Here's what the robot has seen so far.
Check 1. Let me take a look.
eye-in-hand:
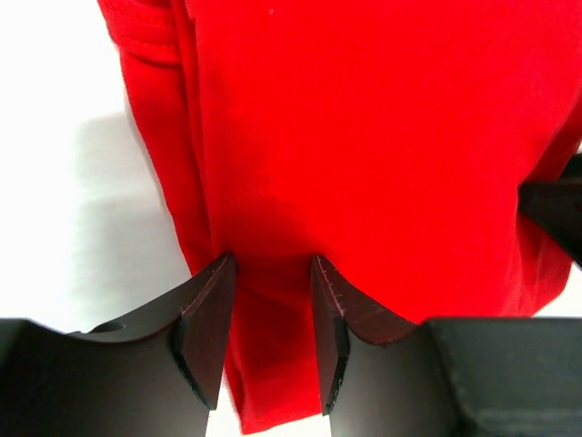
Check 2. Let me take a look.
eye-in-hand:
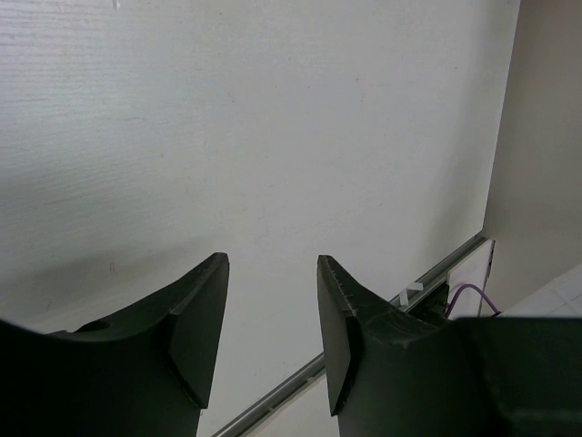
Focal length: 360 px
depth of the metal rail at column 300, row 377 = 0.41 m
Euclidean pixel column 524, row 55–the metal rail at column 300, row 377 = 0.60 m
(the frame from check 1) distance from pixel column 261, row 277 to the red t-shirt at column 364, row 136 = 0.07 m
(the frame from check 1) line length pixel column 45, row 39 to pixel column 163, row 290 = 0.10 m
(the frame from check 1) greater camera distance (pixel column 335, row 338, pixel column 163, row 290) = pixel column 163, row 290
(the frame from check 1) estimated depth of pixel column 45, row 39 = 0.11 m
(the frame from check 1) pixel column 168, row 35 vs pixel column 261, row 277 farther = pixel column 261, row 277
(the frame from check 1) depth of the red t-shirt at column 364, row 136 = 0.15 m
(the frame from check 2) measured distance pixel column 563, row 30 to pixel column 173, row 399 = 0.74 m
